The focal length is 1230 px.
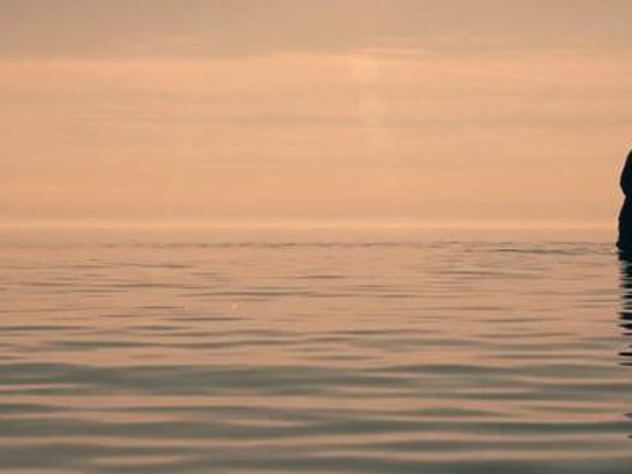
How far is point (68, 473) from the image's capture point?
669cm

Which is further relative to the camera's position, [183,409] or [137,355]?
[137,355]

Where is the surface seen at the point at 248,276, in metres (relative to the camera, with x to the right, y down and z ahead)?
(-1.37, 0.81, 25.60)

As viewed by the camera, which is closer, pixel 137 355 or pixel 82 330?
pixel 137 355

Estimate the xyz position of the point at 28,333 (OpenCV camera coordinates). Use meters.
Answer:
(-3.27, 1.10, 14.39)

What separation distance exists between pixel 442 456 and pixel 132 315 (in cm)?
1009

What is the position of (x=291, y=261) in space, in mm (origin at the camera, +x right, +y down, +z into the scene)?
(-632, 641, 32457)

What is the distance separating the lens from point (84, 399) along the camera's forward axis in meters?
9.35

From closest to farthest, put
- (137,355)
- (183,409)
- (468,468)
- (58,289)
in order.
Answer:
(468,468) < (183,409) < (137,355) < (58,289)

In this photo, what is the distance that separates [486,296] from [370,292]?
235cm

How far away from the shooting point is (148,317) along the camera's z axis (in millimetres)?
16322

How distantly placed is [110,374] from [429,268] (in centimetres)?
1795

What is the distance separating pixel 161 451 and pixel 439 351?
17.7ft

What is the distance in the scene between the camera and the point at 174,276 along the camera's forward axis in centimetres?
2584

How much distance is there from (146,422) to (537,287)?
42.9 feet

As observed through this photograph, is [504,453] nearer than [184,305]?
Yes

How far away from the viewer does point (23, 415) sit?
342 inches

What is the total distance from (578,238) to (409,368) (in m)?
46.3

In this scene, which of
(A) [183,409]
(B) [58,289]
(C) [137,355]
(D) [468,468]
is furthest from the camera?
(B) [58,289]

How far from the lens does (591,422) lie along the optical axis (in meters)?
7.90

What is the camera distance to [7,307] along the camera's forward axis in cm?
1827

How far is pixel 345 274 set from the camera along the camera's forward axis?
26236 mm

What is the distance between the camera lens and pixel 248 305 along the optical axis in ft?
59.3
